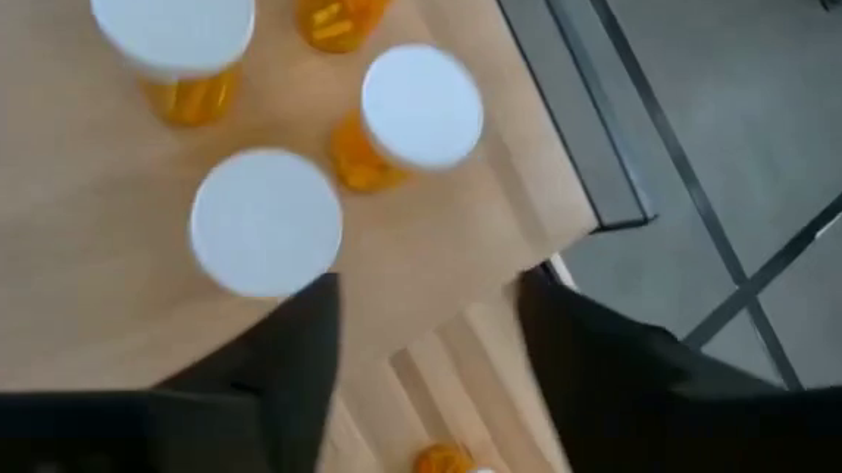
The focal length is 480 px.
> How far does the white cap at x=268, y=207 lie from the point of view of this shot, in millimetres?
144 millimetres.
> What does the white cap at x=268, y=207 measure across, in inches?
2 inches.
